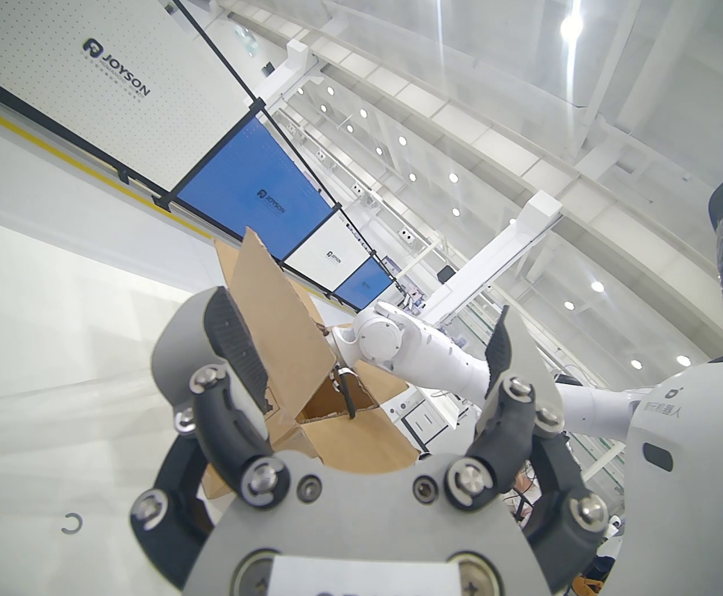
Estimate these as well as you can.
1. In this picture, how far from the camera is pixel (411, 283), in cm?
About 688.1 centimetres.
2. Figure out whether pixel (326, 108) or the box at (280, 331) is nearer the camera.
The box at (280, 331) is the nearer one.
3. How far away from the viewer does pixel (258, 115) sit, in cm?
Close to 229.6 centimetres.
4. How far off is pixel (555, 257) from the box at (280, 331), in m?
I get 6.743 metres.
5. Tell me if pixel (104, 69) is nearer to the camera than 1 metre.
no
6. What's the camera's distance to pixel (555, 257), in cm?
About 557.7 centimetres.
